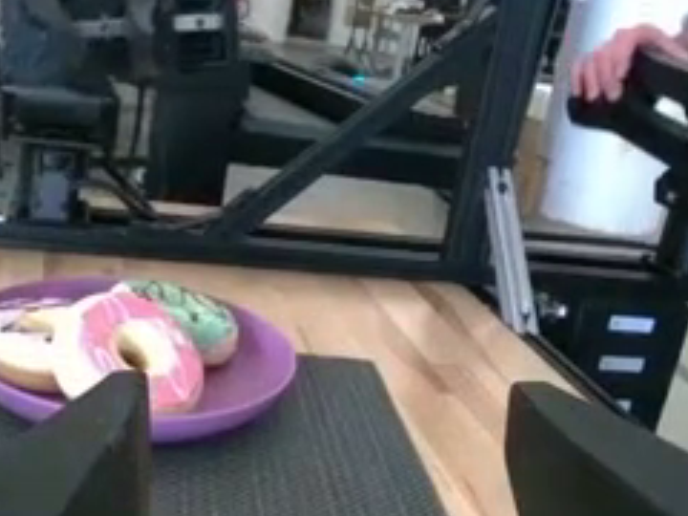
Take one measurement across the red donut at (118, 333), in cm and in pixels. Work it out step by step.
Physical size ≈ 6.9 cm
Opposite edges: (55, 352), (196, 352)
Size in the image = 196 − 55 = 141 px
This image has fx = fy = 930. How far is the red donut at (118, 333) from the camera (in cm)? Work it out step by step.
Distance = focal length × physical size ÷ size in the image = 930 × 6.9 ÷ 141 = 45.5 cm
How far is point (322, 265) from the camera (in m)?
0.684
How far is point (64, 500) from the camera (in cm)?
7.3
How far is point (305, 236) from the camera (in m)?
0.712
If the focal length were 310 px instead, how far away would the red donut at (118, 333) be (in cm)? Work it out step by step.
Distance = focal length × physical size ÷ size in the image = 310 × 6.9 ÷ 141 = 15.2 cm
